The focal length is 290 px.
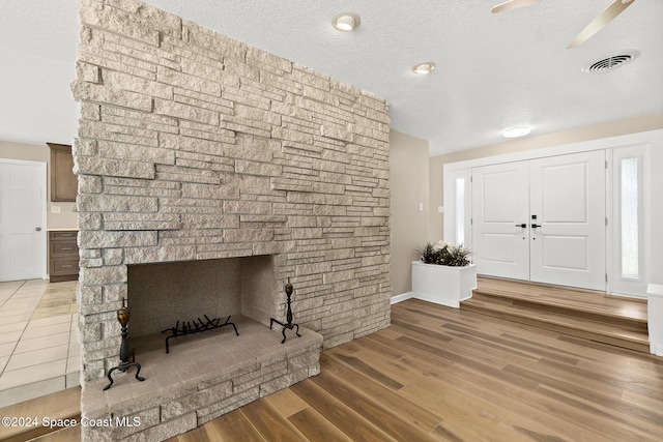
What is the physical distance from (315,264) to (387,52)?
5.96 feet

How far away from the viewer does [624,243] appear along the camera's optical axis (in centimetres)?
382

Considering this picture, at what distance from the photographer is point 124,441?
4.77ft

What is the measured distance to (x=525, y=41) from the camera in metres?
2.15

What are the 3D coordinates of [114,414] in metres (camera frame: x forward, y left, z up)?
(1.41, 1.05, -0.93)

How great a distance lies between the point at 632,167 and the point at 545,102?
166 centimetres

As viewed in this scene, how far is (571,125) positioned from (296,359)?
4651 millimetres

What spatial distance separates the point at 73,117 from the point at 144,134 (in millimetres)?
3293

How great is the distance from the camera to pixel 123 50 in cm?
167

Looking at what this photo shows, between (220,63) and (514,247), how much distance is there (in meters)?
4.88

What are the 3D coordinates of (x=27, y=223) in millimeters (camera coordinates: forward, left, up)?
(5203, 5399, -37)

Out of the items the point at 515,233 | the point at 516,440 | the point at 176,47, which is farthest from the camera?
the point at 515,233

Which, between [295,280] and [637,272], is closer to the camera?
[295,280]

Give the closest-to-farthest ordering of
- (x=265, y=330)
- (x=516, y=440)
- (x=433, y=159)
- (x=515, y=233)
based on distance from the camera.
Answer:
(x=516, y=440)
(x=265, y=330)
(x=515, y=233)
(x=433, y=159)

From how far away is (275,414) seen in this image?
69.9 inches

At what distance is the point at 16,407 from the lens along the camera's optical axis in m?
1.73

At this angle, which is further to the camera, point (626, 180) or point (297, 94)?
point (626, 180)

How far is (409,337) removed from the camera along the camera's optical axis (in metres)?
2.92

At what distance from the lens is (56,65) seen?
2506mm

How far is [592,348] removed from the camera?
2.74 metres

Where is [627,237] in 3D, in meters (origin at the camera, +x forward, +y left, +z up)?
(3.80, -3.83, -0.21)

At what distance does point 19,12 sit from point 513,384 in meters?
4.04

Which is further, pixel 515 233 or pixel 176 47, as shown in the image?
pixel 515 233
